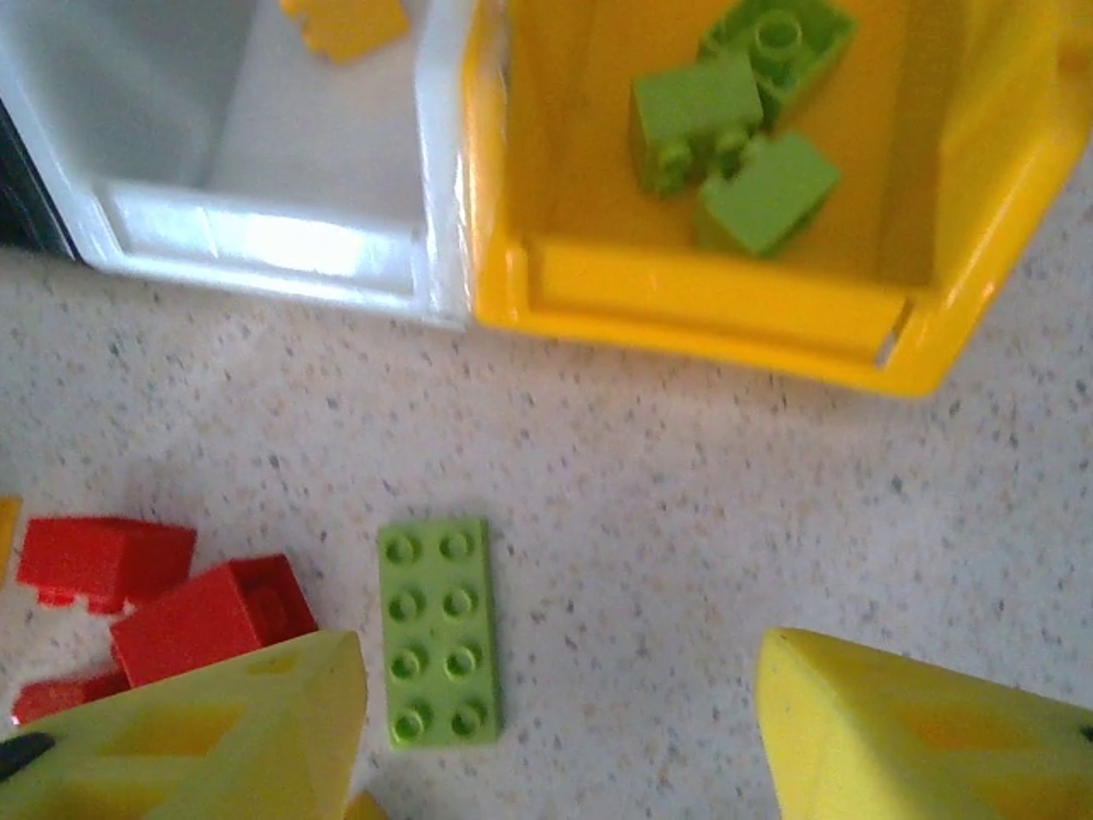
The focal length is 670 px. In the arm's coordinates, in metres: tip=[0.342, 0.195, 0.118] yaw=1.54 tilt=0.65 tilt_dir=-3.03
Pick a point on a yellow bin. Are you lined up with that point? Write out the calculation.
Yellow bin: pixel (953, 110)
Where the gripper would land if it went straight down: (596, 599)
Error right in the image: about 0.092 m
Error up in the image: about 0.120 m
Image right, in the arm's axes = (cos(yaw), sin(yaw)) = (cos(1.54), sin(1.54)) = (0.031, 1.000)
Image up, in the arm's axes = (-sin(yaw), cos(yaw)) = (-1.000, 0.031)
Move = error right * image right + error up * image up = 0.092 * (0.031, 1.000) + 0.120 * (-1.000, 0.031) = (-0.117, 0.096) m
New position = tip + move = (0.342, 0.195) + (-0.117, 0.096) = (0.225, 0.291) m
Distance to move = sqrt((-0.117)^2 + 0.096^2) = 0.151 m
Lined up (within 0.02 m)? 0.151 >= 0.02, so no
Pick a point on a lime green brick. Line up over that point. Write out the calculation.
Lime green brick: pixel (434, 562)
Where the gripper would land if it went straight down: (596, 599)
Error right in the image: about -0.046 m
Error up in the image: about 0.012 m
Image right, in the arm's axes = (cos(yaw), sin(yaw)) = (cos(1.54), sin(1.54)) = (0.031, 1.000)
Image up, in the arm's axes = (-sin(yaw), cos(yaw)) = (-1.000, 0.031)
Move = error right * image right + error up * image up = -0.046 * (0.031, 1.000) + 0.012 * (-1.000, 0.031) = (-0.013, -0.046) m
New position = tip + move = (0.342, 0.195) + (-0.013, -0.046) = (0.329, 0.149) m
Distance to move = sqrt((-0.013)^2 + (-0.046)^2) = 0.048 m
Already lined up (within 0.02 m)? 0.048 >= 0.02, so no
